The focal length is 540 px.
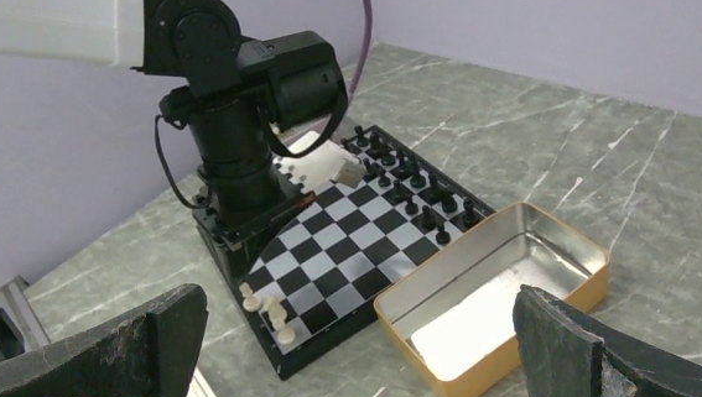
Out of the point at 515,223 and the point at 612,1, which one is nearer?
the point at 515,223

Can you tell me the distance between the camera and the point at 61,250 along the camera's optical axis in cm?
78.6

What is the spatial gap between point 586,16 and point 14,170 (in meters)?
0.757

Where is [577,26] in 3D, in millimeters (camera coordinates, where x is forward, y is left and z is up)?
(691, -293, 222)

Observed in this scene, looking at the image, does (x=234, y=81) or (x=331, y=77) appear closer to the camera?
(x=234, y=81)

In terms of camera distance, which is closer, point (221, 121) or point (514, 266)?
point (221, 121)

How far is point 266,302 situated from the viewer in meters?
0.544

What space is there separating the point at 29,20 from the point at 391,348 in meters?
0.381

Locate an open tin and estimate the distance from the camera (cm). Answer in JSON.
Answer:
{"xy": [494, 296], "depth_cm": 51.1}

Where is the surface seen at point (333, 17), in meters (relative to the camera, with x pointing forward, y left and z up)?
(0.958, 0.029, 0.313)

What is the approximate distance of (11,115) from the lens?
2.275ft

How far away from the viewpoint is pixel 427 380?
1.474 feet

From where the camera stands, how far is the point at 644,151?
60.5 cm

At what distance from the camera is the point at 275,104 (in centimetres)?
42.7

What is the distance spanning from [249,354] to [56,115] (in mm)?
426

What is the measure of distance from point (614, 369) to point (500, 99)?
2.363 feet

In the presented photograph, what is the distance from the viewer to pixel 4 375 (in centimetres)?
8.5

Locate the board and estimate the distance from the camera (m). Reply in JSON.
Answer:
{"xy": [341, 265], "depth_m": 0.583}

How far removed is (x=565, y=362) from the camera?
0.342ft
